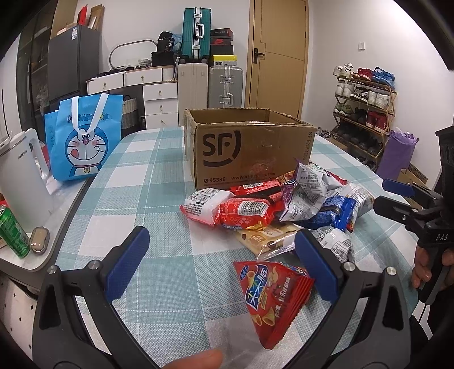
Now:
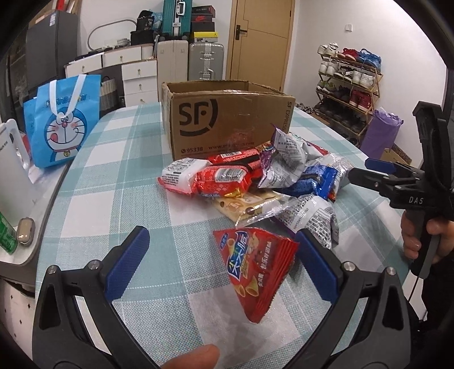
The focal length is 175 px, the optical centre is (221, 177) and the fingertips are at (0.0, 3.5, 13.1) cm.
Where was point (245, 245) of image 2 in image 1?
[265, 278]
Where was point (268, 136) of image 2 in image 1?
[290, 168]
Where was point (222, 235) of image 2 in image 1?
[242, 266]
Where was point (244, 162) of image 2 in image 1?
[266, 194]
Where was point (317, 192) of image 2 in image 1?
[336, 224]
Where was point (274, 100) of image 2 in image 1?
[295, 131]
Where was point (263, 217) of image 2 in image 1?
[283, 250]
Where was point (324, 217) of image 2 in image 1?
[342, 250]
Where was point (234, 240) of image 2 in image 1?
[254, 272]
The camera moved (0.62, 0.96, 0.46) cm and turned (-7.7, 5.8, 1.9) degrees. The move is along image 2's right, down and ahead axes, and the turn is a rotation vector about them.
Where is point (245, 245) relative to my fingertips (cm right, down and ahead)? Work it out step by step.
Match in image 1: (265, 278)
Lens distortion: too large to triangulate
Depth by eye ≈ 11.5 cm
Right of the camera ≈ 1.7 cm
Down from the camera ≈ 4.8 cm
From the fingertips = (right, down, depth) - fingertips = (1.7, 4.8, 11.5) - (0.0, 3.5, 13.1) = (1.7, 1.3, -1.6) cm
Between the fingers? yes
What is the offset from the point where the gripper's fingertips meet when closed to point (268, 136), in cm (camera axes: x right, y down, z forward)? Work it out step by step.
Match in image 1: (290, 168)
Lens distortion: small
Without the rotation = (290, 168) rotated by (7.7, -5.8, -1.9) degrees = (270, 143)
Disparity in y = 143 - 136 = 7 px, too small to triangulate
Depth by eye ≈ 27.4 cm
Right of the camera ≈ 7.7 cm
Down from the camera ≈ -6.7 cm
From the fingertips = (right, down, depth) - fingertips = (7.7, -6.7, 27.4) - (0.0, 3.5, 13.1) = (7.7, -10.2, 14.3) cm
Between the fingers? no
